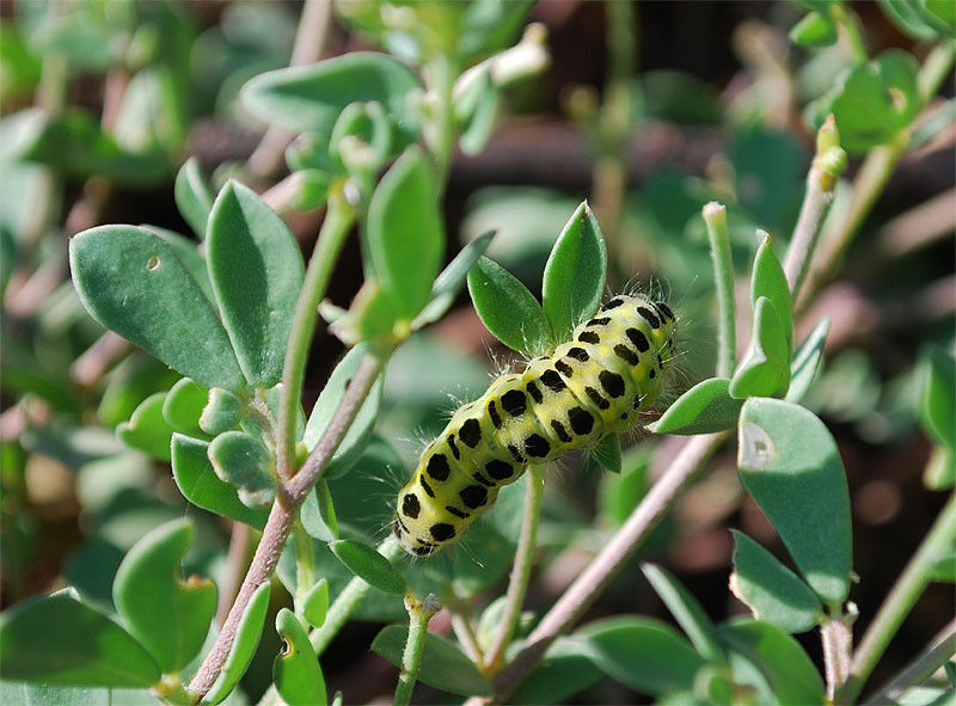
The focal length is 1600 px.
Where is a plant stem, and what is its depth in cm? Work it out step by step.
Pixel: (306, 323)
Opposite edges: (280, 476), (339, 184)
Size in the image = √((339 - 280)² + (476 - 184)²) = 298 px
Real size ≈ 1.5 cm
Distance from the camera = focal length × real size / size in the image = 1600 × 1.5 / 298 = 8.1 cm
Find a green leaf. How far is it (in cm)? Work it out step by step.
Pixel: (800, 491)
Opposite edges: (764, 400), (843, 601)
Size in the image = √((843 - 764)² + (601 - 400)²) = 216 px
Real size ≈ 1.2 cm
Distance from the camera = focal length × real size / size in the image = 1600 × 1.2 / 216 = 8.9 cm
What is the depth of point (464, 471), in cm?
9.7
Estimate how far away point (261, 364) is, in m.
0.09
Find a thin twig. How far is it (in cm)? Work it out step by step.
Pixel: (519, 566)
Opposite edges: (492, 671), (543, 466)
Size in the image = √((543 - 492)² + (671 - 466)²) = 211 px
Real size ≈ 1.3 cm
Distance from the camera = focal length × real size / size in the image = 1600 × 1.3 / 211 = 9.9 cm
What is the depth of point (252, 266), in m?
0.09
